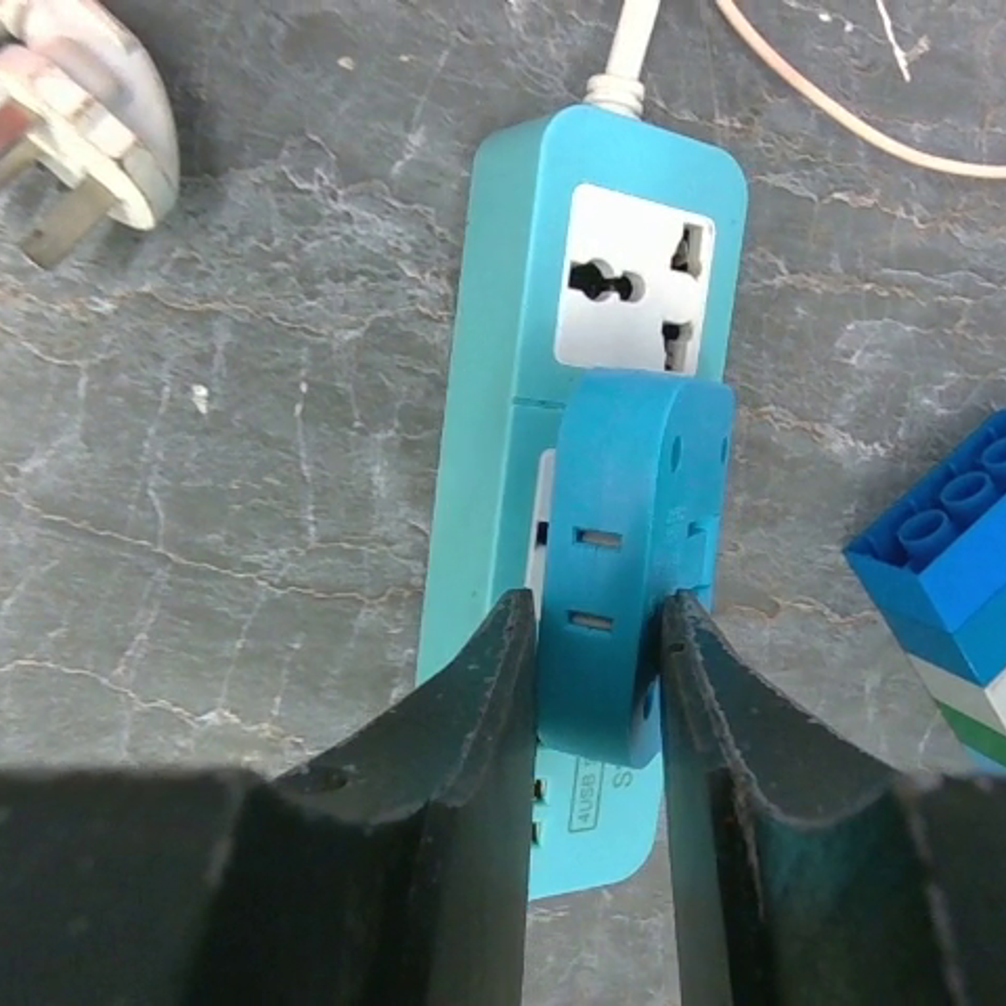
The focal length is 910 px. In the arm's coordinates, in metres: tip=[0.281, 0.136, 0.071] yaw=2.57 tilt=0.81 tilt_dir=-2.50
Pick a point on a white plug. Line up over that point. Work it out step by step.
White plug: pixel (80, 120)
Spot straight below the gripper: (599, 607)
Error right in the picture ≈ -0.076 m
Error up in the picture ≈ 0.079 m
Picture right, in the arm's axes = (cos(yaw), sin(yaw)) = (cos(2.57), sin(2.57)) = (-0.841, 0.541)
Picture up, in the arm's axes = (-sin(yaw), cos(yaw)) = (-0.541, -0.841)
Move = error right · picture right + error up · picture up = -0.076 · (-0.841, 0.541) + 0.079 · (-0.541, -0.841) = (0.021, -0.108) m
Goal = tip + move = (0.281, 0.136) + (0.021, -0.108) = (0.302, 0.028) m
Length of the move = √(0.021² + (-0.108)²) = 0.110 m
Already lined up (within 0.02 m)? 0.110 ≥ 0.02, so no
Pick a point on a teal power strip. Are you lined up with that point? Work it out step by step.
Teal power strip: pixel (579, 162)
Spot straight below the gripper: (599, 607)
Error right in the picture ≈ 0.004 m
Error up in the picture ≈ 0.076 m
Picture right, in the arm's axes = (cos(yaw), sin(yaw)) = (cos(2.57), sin(2.57)) = (-0.841, 0.541)
Picture up, in the arm's axes = (-sin(yaw), cos(yaw)) = (-0.541, -0.841)
Move = error right · picture right + error up · picture up = 0.004 · (-0.841, 0.541) + 0.076 · (-0.541, -0.841) = (-0.044, -0.062) m
Goal = tip + move = (0.281, 0.136) + (-0.044, -0.062) = (0.237, 0.074) m
Length of the move = √((-0.044)² + (-0.062)²) = 0.076 m
Lined up (within 0.02 m)? 0.076 ≥ 0.02, so no
